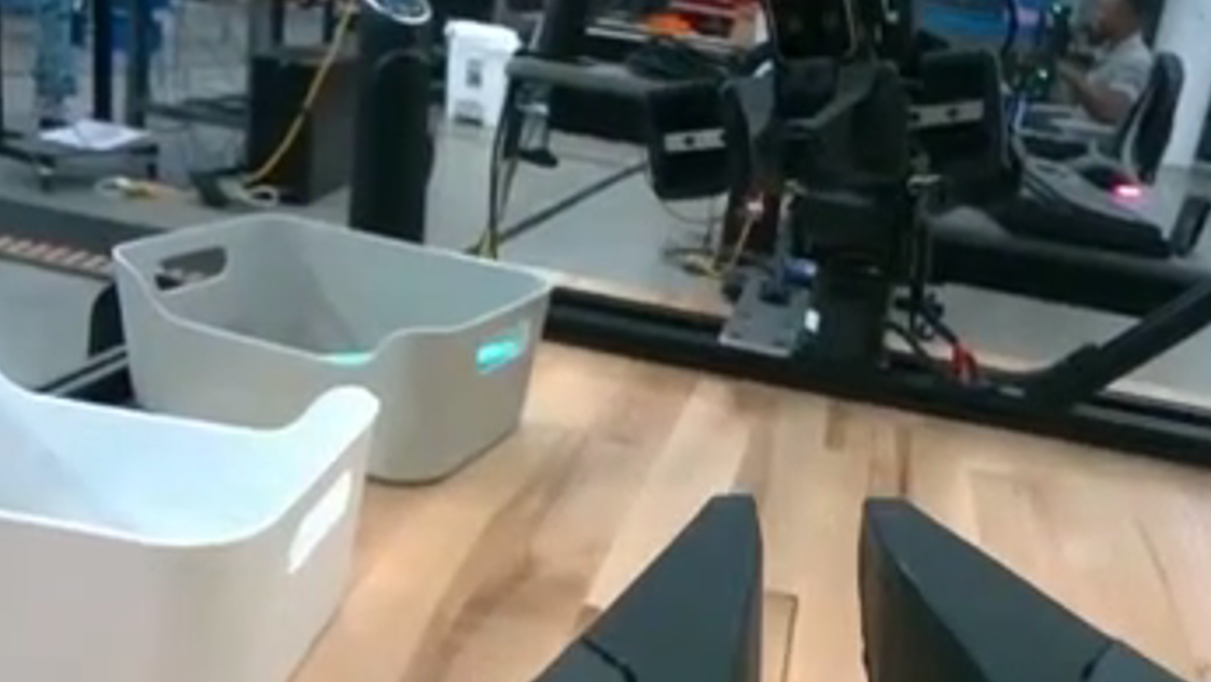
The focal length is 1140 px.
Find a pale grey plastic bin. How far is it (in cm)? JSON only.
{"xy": [285, 306], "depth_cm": 65.7}
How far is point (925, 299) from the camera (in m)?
0.757
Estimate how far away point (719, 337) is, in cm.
78.6
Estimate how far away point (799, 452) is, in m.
0.651
